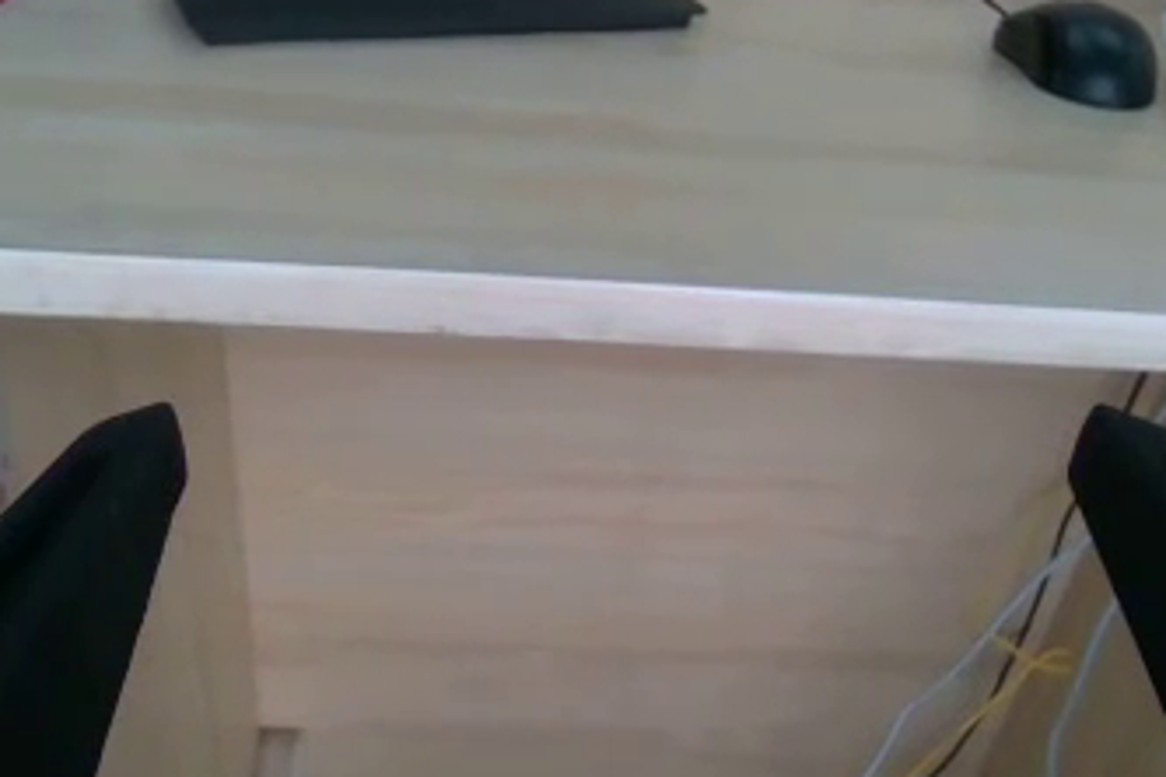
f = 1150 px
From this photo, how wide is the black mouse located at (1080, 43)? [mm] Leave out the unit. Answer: 64
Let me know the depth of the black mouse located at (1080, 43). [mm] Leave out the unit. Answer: 486
